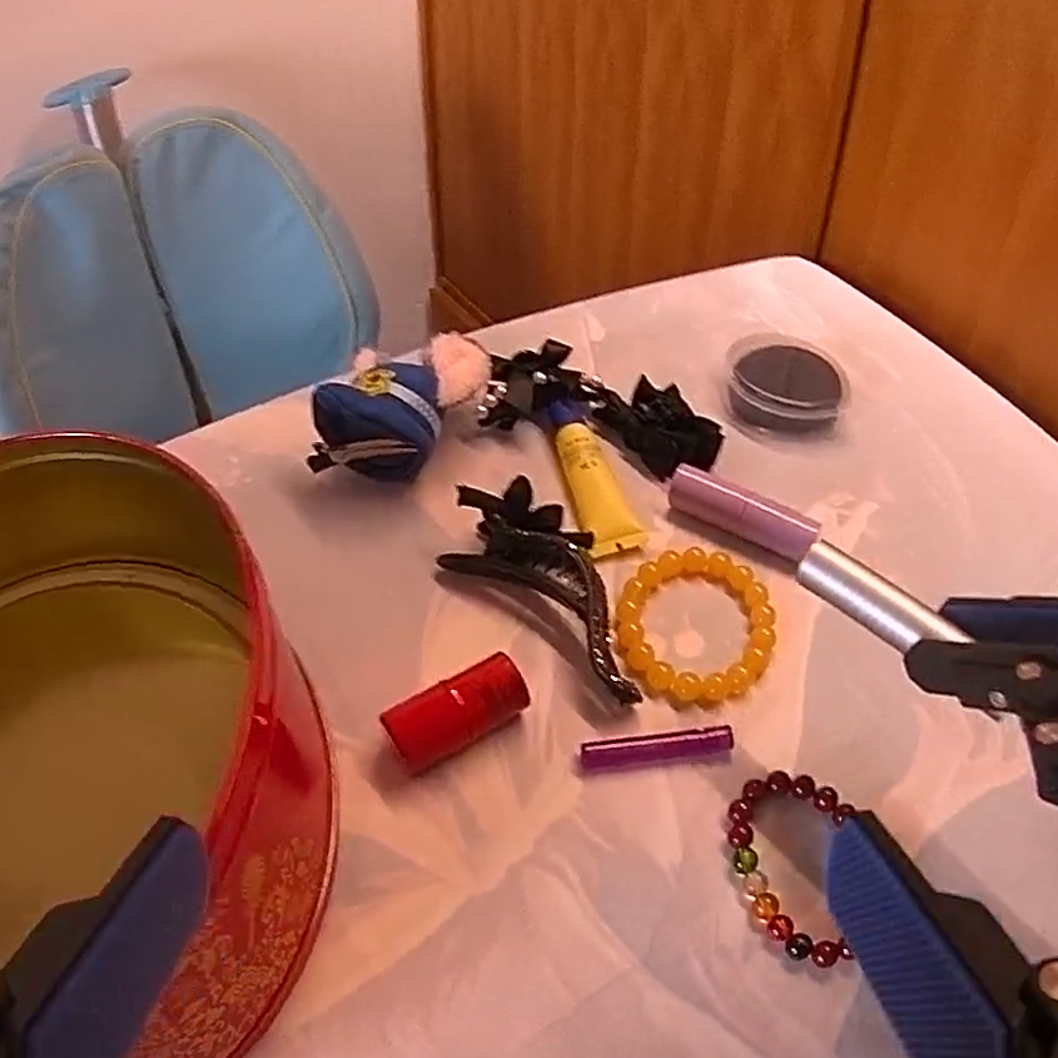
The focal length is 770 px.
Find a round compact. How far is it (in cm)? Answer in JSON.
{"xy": [788, 387], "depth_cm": 40.4}
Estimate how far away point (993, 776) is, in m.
0.278
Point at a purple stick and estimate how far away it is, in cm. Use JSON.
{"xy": [677, 743], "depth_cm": 28.6}
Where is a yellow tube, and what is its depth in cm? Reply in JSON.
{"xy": [600, 506], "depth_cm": 35.9}
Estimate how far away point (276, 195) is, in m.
0.678
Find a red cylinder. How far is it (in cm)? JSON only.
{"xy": [461, 709], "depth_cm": 27.9}
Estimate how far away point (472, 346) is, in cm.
39.0
